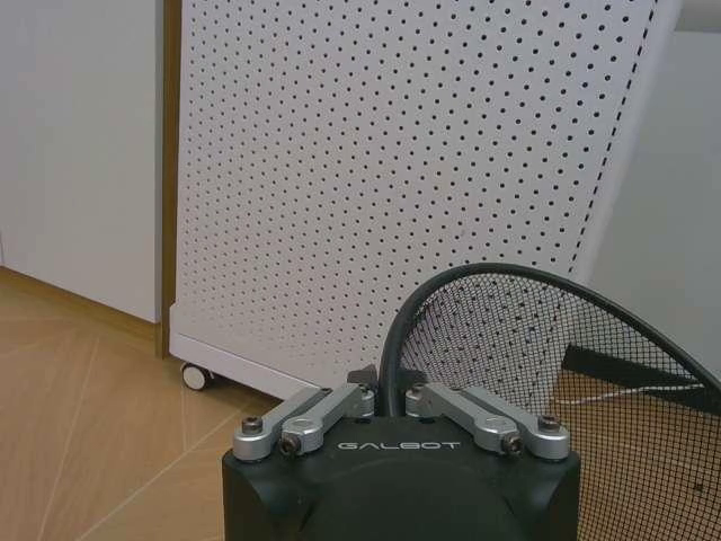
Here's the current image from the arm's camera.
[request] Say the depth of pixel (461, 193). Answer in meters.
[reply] Approximately 0.481 m.
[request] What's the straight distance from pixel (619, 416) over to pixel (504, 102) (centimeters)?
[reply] About 69.7 cm apart.
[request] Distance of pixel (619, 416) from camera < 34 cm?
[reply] no
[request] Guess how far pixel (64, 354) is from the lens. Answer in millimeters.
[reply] 769 mm, roughly.
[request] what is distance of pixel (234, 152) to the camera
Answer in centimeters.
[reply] About 58.0 cm.
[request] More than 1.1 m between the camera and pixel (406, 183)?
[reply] no
